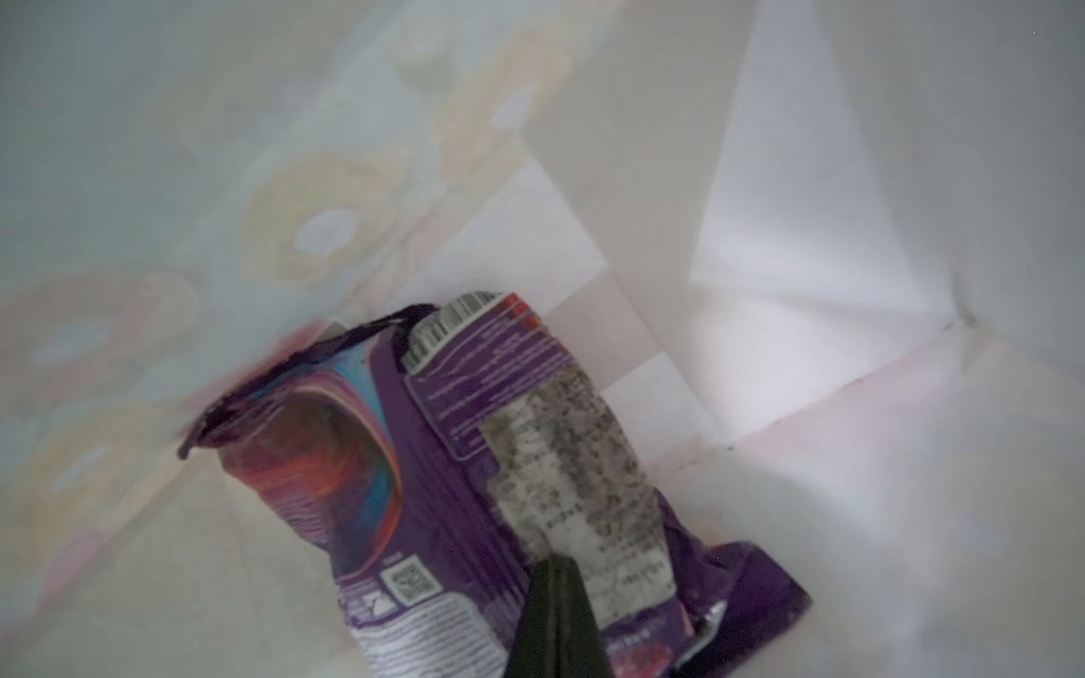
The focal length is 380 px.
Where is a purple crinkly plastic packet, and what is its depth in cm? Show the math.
Position in the image: (431, 443)
Edge pixels: (362, 650), (609, 411)
Span in the image = sqrt((609 - 362)^2 + (650 - 411)^2) = 344 px
Physical span ≈ 8.5 cm
Depth = focal length * physical span / span in the image = 380 * 8.5 / 344 = 9.4 cm
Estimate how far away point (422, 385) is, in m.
0.103
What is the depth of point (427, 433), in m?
0.103
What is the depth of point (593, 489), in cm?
9.8
